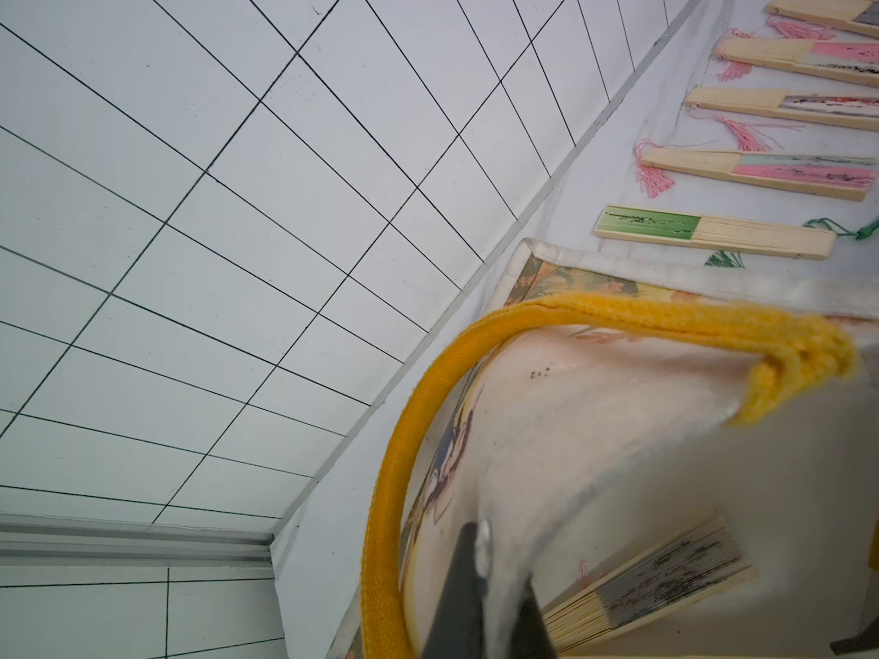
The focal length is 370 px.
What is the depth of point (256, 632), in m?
0.455
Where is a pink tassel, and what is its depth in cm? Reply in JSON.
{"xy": [792, 28], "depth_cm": 39.4}
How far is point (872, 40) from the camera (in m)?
0.348
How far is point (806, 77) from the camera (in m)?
0.366
